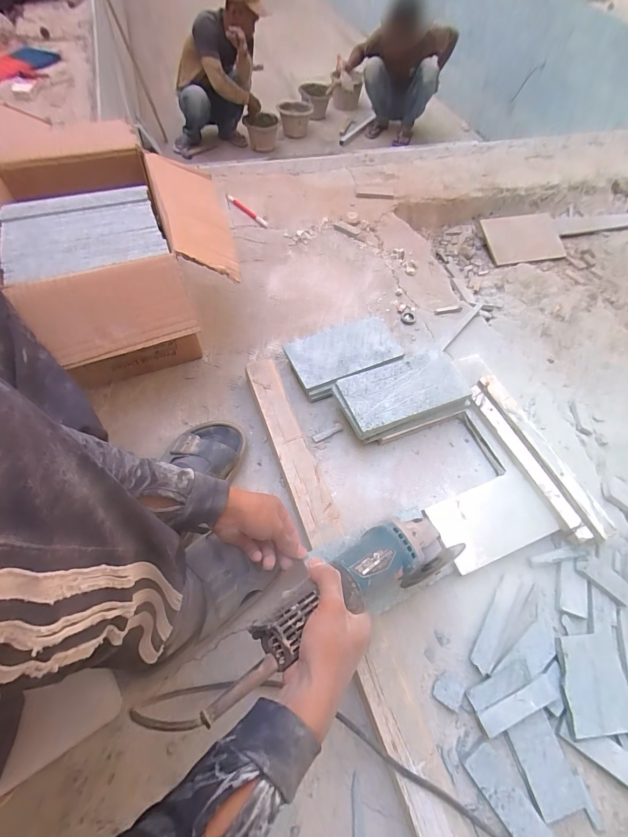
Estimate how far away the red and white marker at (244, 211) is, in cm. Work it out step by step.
Edges: (226, 195), (267, 227)
Actual size across the line of sight ≈ 12.9 cm
Size in pixels = √((267 − 226)² + (227 − 195)²) = 52 px
Focal length ≈ 370 px
Distance = focal length × actual size / size in pixels = 370 × 12.9 / 52 = 91.8 cm
